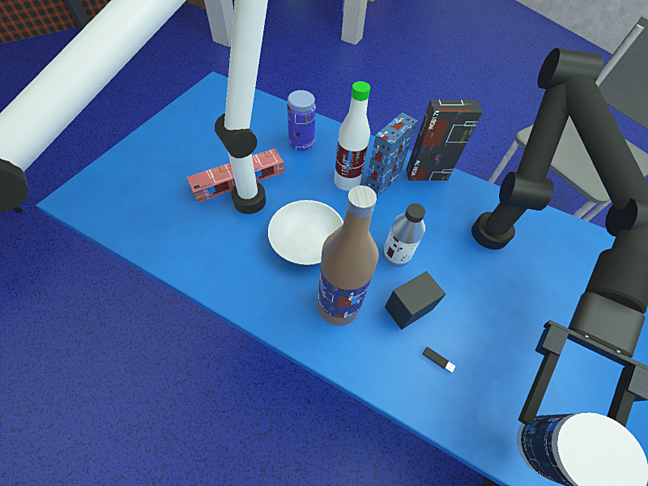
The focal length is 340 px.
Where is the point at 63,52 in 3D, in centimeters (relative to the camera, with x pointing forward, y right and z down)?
(30.9, -23.3, -17.1)

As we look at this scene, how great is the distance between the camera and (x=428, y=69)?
2.526 metres

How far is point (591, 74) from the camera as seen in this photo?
0.507 meters

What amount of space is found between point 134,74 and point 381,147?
7.842ft

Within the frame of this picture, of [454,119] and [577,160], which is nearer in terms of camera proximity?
[454,119]

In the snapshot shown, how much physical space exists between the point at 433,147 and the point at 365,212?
1.374 feet

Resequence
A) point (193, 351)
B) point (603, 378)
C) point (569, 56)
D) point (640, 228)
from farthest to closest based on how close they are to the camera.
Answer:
point (193, 351) → point (603, 378) → point (569, 56) → point (640, 228)

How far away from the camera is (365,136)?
64.5 cm

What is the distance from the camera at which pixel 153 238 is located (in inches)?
26.45

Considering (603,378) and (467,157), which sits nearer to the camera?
(603,378)

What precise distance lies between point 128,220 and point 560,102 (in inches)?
31.16

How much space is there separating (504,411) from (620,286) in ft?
0.821

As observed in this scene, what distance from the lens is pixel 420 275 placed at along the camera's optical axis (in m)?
0.574

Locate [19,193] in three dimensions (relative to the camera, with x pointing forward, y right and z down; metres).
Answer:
(0.314, -0.278, -0.045)

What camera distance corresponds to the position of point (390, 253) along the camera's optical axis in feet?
2.097

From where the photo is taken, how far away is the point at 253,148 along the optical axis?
585 millimetres

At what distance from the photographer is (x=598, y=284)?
445mm
